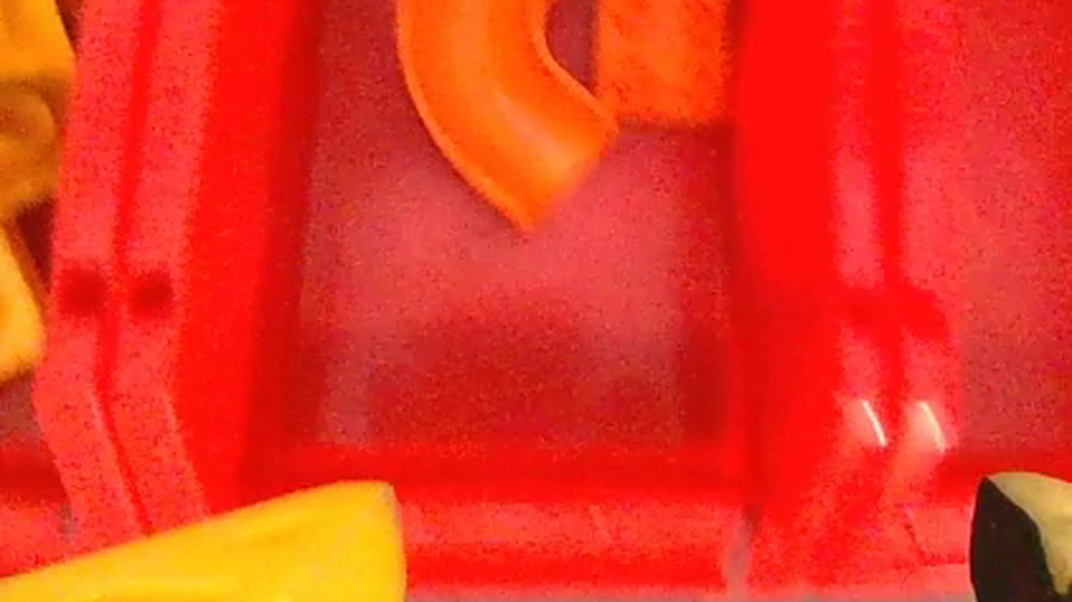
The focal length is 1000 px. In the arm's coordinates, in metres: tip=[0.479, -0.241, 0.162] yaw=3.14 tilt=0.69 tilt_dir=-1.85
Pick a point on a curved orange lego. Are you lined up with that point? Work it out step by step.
Curved orange lego: at (491, 69)
Spot straight below the gripper: (564, 444)
Gap right in the image: about -0.017 m
Gap up in the image: about 0.080 m
Image right, in the arm's axes = (cos(yaw), sin(yaw)) = (cos(3.14), sin(3.14)) = (-1.000, 0.002)
Image up, in the arm's axes = (-sin(yaw), cos(yaw)) = (-0.002, -1.000)
Move = gap right * image right + gap up * image up = -0.017 * (-1.000, 0.002) + 0.080 * (-0.002, -1.000) = (0.017, -0.080) m
Target = tip + move = (0.479, -0.241) + (0.017, -0.080) = (0.496, -0.321) m
Length of the move = sqrt(0.017^2 + (-0.080)^2) = 0.082 m
Lined up (within 0.02 m)? 0.082 >= 0.02, so no
